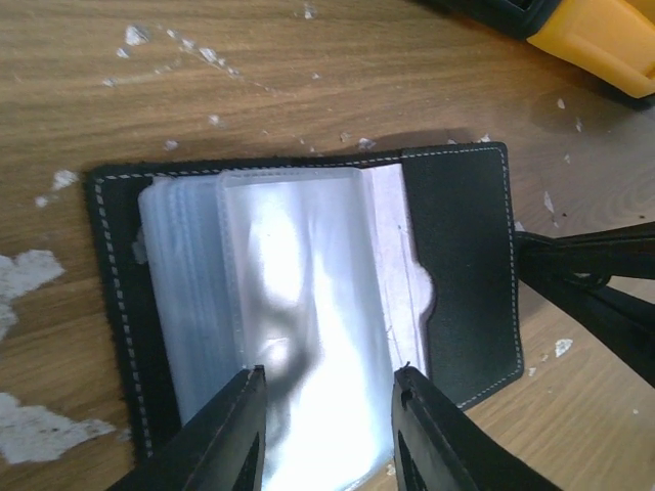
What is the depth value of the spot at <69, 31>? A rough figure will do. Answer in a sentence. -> Relative to the camera, the spot at <69, 31> sits at a depth of 10 centimeters.
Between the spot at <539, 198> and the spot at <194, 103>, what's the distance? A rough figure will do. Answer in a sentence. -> The spot at <539, 198> and the spot at <194, 103> sit about 18 centimeters from each other.
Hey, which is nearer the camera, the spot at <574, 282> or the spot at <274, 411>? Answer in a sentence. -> Checking the spot at <574, 282> against the spot at <274, 411>, the one with less depth is the spot at <274, 411>.
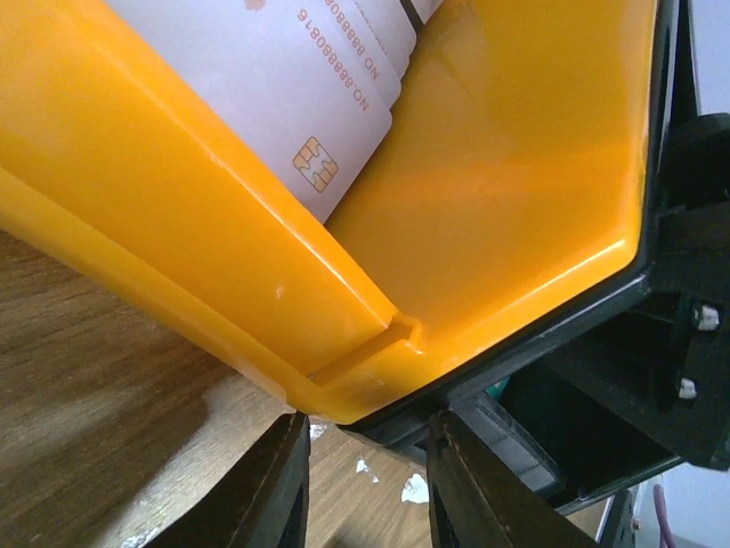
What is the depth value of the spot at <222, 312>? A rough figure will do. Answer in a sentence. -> Relative to the camera, the spot at <222, 312> sits at a depth of 6 centimeters.
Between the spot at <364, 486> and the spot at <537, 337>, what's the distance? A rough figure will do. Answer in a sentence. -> The spot at <364, 486> and the spot at <537, 337> sit about 9 centimeters from each other.
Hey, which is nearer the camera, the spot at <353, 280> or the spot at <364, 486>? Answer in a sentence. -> Checking the spot at <353, 280> against the spot at <364, 486>, the one with less depth is the spot at <353, 280>.
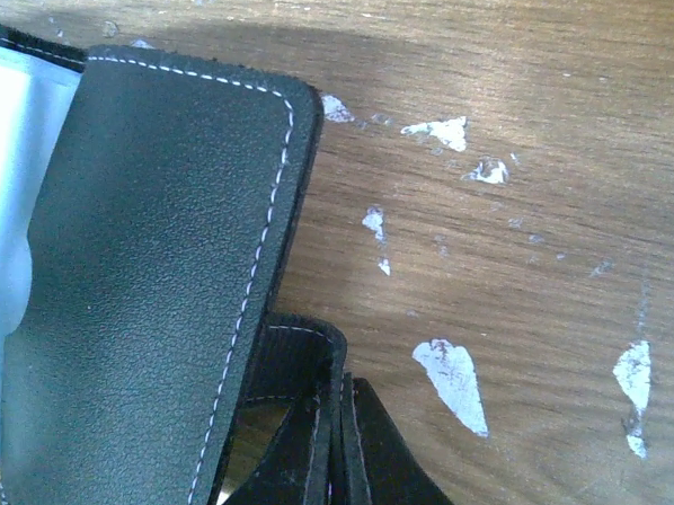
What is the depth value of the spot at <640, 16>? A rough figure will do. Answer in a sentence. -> Relative to the camera, the spot at <640, 16> sits at a depth of 8 centimeters.
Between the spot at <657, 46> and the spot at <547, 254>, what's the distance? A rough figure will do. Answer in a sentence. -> The spot at <657, 46> and the spot at <547, 254> sit about 4 centimeters from each other.
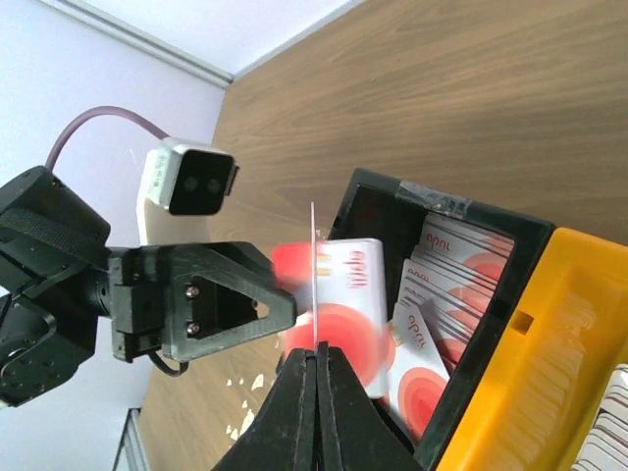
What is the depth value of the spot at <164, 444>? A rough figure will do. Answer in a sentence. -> Relative to the camera, the spot at <164, 444> sits at a depth of 61 centimeters.
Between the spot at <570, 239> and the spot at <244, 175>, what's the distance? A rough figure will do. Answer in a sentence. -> The spot at <570, 239> and the spot at <244, 175> sit about 51 centimeters from each other.
